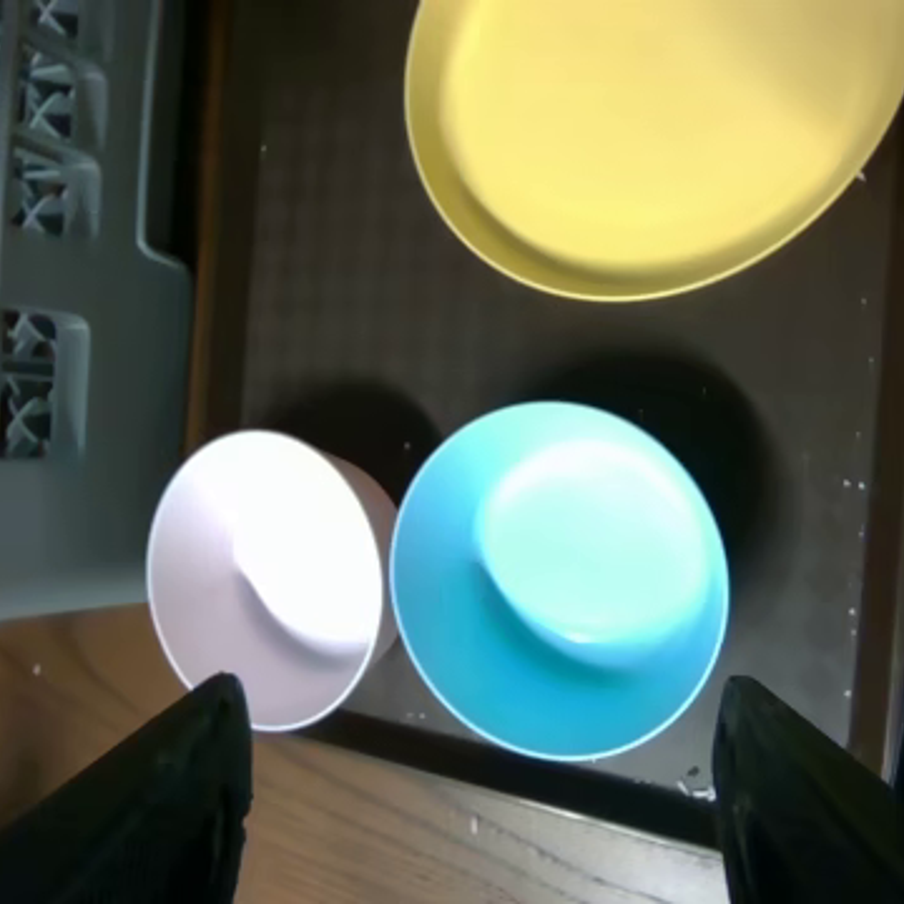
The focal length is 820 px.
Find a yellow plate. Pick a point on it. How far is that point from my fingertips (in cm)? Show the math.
Where the fingertips would meet: pixel (470, 747), depth ≈ 9.5 cm
Yellow plate: pixel (644, 134), depth ≈ 30.5 cm
Forward = object depth − fingertip depth = 30.5 − 9.5 = 21.0 cm
Right of the fingertips ≈ 6.5 cm
Down from the fingertips ≈ -15.2 cm
Straight-line distance = √(forward² + right² + down²) = √(21.0² + 6.5² + (-15.2)²) = 26.7 cm
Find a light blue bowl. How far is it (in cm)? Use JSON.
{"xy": [561, 581], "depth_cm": 31.7}
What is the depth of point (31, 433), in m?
0.34
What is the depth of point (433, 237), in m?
0.34
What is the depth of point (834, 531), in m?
0.28
